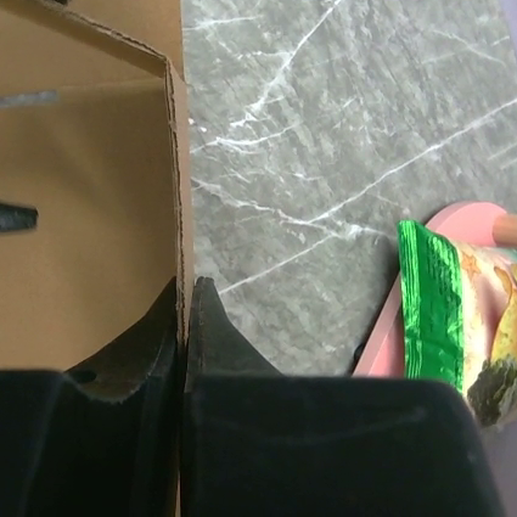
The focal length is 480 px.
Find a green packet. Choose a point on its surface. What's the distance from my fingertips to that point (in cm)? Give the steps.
Where the fingertips would meet: at (191, 281), depth ~ 14.9 cm
Green packet: at (493, 315), depth ~ 35.9 cm
Ahead = object depth - fingertip depth = 35.9 - 14.9 = 21.0 cm
Right of the fingertips ~ 22.1 cm
Down from the fingertips ~ 5.2 cm
Straight-line distance = sqrt(ahead**2 + right**2 + down**2) = sqrt(21.0**2 + 22.1**2 + 5.2**2) = 30.9 cm
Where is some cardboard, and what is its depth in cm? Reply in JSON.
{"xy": [95, 155], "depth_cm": 17.3}
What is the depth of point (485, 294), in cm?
36.2
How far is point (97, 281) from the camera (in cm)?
17.8
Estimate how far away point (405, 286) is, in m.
0.38
